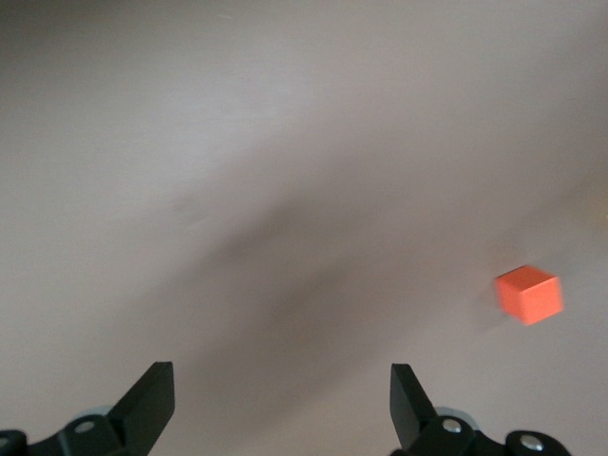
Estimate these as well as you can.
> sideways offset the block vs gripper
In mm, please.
right: 278 mm
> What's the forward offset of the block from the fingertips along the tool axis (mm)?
approximately 276 mm
